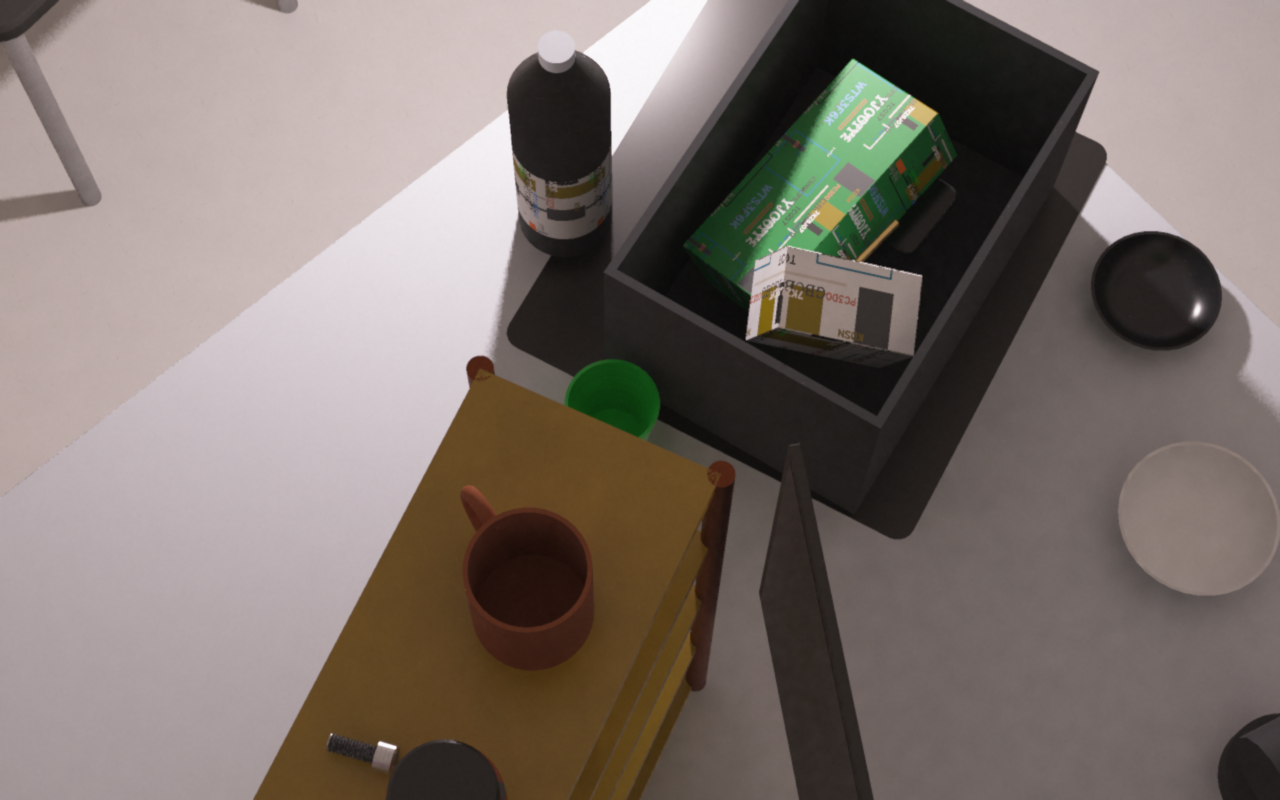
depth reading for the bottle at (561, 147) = 1.89m.
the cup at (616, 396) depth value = 2.02m.
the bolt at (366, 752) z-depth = 1.36m.
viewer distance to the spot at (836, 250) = 1.92m.
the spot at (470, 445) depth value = 1.45m.
